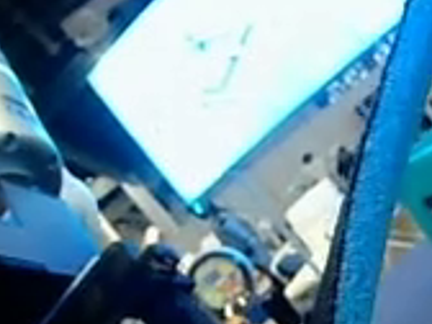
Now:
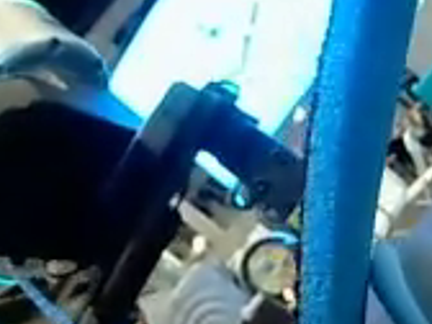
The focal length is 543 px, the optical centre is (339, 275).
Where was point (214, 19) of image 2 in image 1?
[205, 32]
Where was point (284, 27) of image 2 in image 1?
[272, 52]
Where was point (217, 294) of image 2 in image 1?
hidden
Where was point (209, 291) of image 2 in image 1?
hidden
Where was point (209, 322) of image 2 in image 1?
out of view
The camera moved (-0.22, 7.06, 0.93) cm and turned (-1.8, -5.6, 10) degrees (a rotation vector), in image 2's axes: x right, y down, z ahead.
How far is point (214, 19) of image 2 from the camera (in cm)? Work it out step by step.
In image 1: (205, 32)
Lens distortion: too large to triangulate
Depth by eye ≈ 163.3 cm
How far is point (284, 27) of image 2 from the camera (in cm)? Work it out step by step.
In image 1: (272, 52)
Lens distortion: too large to triangulate
Depth by eye ≈ 161.0 cm
